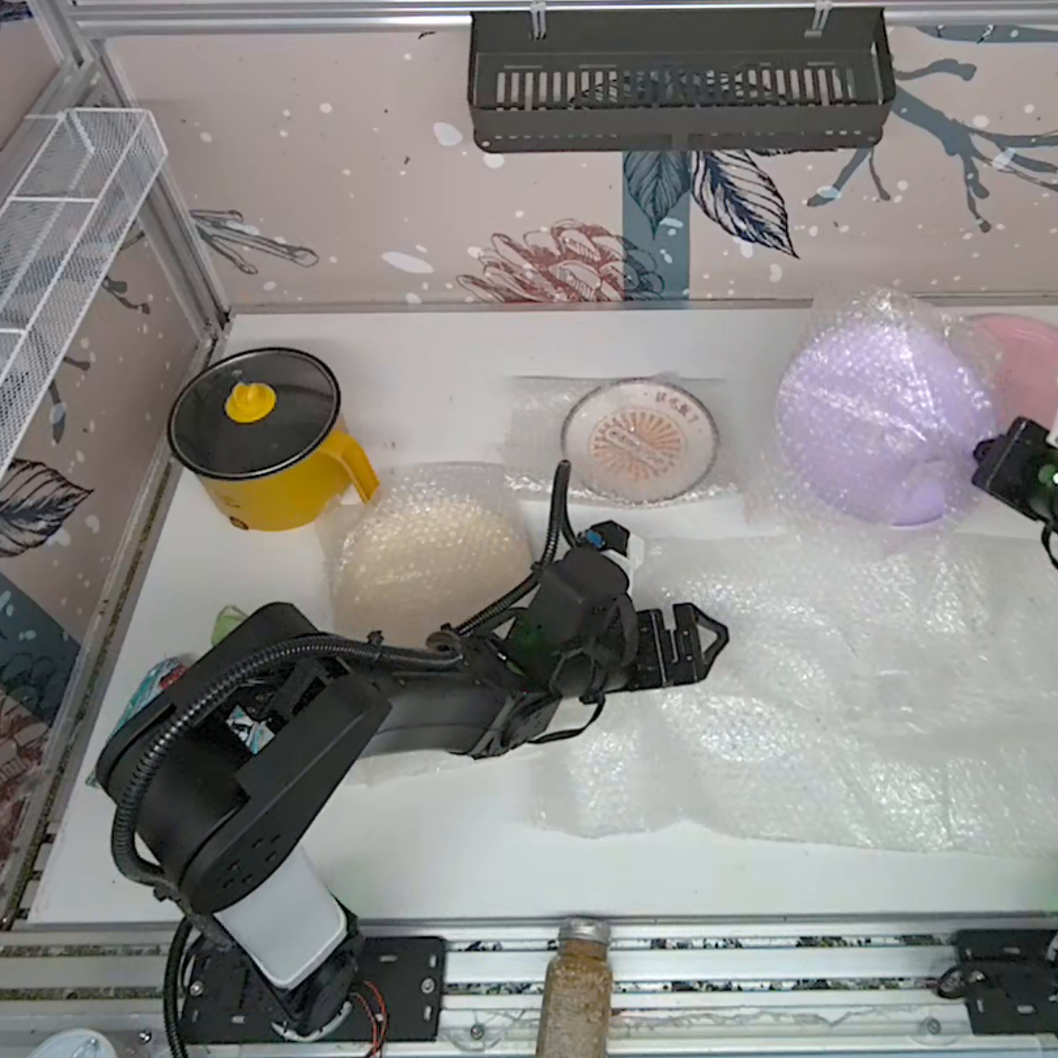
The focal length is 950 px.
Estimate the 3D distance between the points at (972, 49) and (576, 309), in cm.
57.3
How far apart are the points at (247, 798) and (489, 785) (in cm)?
41.7
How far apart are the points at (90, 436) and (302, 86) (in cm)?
43.9
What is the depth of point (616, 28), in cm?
94.6
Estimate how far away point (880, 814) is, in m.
0.829
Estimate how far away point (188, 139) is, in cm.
108.2
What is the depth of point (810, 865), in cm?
81.4
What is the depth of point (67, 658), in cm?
96.8
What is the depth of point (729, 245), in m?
1.219
